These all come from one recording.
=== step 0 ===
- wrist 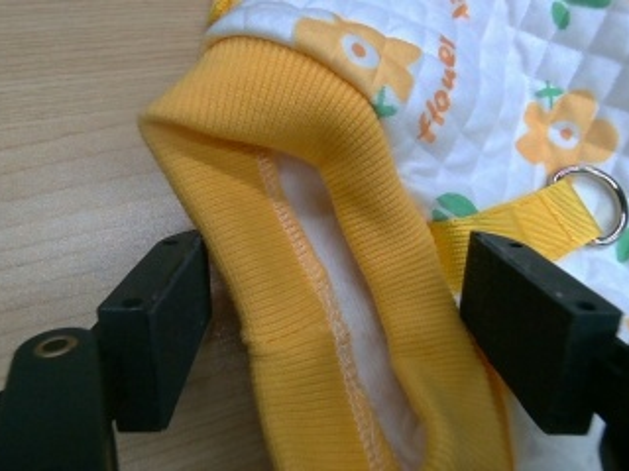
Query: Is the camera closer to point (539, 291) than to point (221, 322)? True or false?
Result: true
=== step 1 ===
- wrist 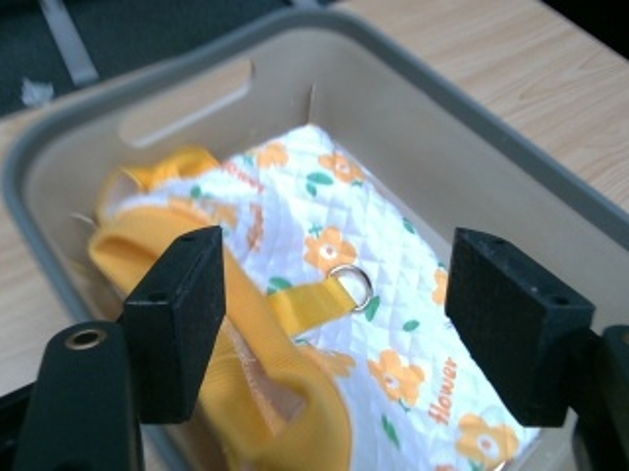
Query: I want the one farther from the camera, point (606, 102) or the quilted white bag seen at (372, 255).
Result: point (606, 102)
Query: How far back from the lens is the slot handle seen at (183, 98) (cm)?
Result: 22.7
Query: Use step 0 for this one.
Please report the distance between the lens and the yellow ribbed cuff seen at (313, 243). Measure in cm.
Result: 9.5
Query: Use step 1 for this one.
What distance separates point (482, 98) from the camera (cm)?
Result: 34.1
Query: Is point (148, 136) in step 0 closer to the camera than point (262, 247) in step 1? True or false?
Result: true
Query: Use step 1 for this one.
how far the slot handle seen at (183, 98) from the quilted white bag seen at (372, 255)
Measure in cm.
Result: 13.5
